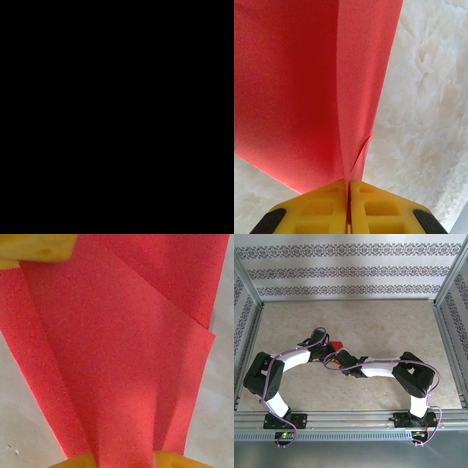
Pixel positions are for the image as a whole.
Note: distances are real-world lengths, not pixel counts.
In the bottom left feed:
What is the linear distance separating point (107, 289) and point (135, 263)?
1.5 cm

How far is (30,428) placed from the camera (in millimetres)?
103

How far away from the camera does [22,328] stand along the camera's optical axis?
4.17 inches

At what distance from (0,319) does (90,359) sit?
3.6cm

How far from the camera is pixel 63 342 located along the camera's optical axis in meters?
0.104

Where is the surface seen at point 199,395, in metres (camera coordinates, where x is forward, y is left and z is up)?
(0.112, -0.032, -0.017)

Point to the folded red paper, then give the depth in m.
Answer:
(129,343), 0.104 m

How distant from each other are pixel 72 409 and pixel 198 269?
0.236 feet

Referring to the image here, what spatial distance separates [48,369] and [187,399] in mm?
52

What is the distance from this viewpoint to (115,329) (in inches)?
4.11

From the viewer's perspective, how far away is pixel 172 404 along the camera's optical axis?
0.106 m

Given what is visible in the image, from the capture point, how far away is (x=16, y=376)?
0.344 feet

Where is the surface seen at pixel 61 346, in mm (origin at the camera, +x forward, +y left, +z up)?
(103, 19, 2)

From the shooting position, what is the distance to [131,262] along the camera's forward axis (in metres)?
0.111

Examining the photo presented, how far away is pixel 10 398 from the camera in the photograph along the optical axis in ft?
0.340
